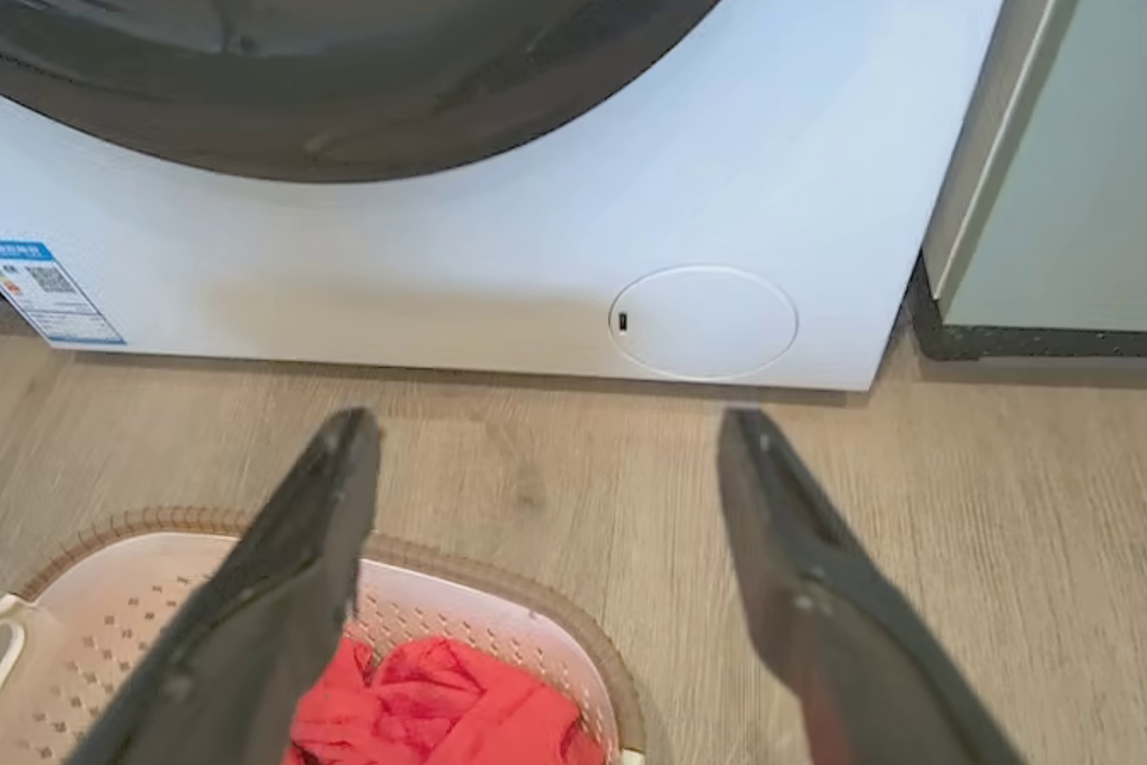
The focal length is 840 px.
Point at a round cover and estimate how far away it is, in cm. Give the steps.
Pixel: (704, 324)
Opposite edges: (614, 323), (796, 323)
Span in the image = 796 − 614 = 182 px
Physical span ≈ 10.9 cm
Depth = focal length × physical span / span in the image = 840 × 10.9 / 182 = 50.3 cm
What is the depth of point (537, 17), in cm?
32.3
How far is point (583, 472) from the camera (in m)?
0.564
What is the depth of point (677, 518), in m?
0.536
